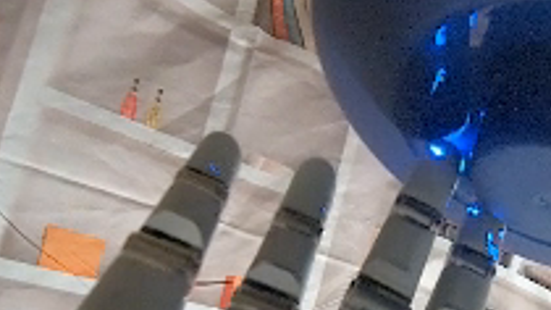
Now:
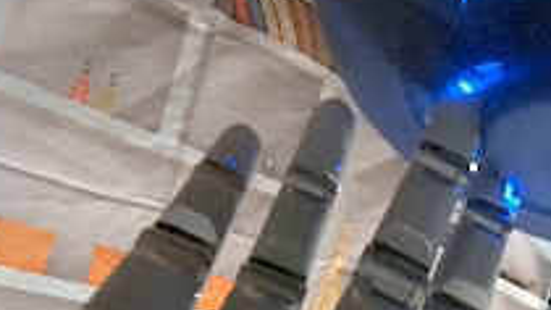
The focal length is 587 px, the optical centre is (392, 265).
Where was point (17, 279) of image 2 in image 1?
[72, 284]
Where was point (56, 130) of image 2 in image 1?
[107, 144]
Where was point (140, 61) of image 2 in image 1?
[184, 78]
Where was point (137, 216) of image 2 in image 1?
hidden
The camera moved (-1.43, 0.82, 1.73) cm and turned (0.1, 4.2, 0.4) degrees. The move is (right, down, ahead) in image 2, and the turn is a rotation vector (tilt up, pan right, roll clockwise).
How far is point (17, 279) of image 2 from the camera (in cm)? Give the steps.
Same point in image 1: (72, 284)
Lens distortion: small
Corrected for the turn = (72, 284) rotated by (-0.1, -4.2, -0.4) degrees = (14, 288)
Parallax in y = 288 - 279 = 9 px, too small to triangulate
Estimated depth ≈ 55.8 cm
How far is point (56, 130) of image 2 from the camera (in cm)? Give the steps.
Same point in image 1: (107, 144)
Lens distortion: small, but non-square pixels can throw off triangulation
Estimated depth ≈ 57.0 cm
